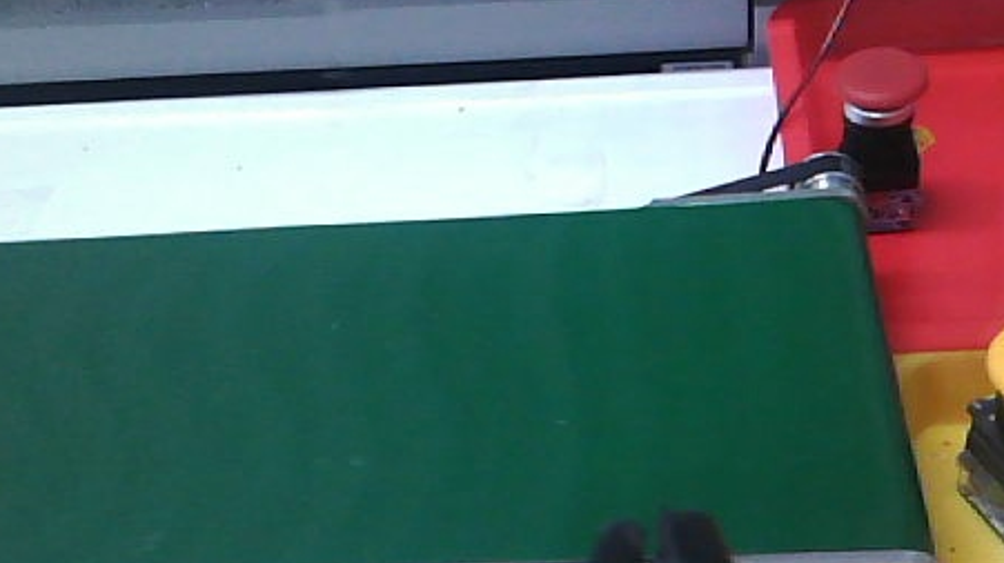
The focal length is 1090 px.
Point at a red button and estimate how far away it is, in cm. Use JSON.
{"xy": [882, 81], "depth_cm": 43.5}
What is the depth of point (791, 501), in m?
0.309
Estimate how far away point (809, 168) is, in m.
0.415
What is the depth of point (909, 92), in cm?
43.0
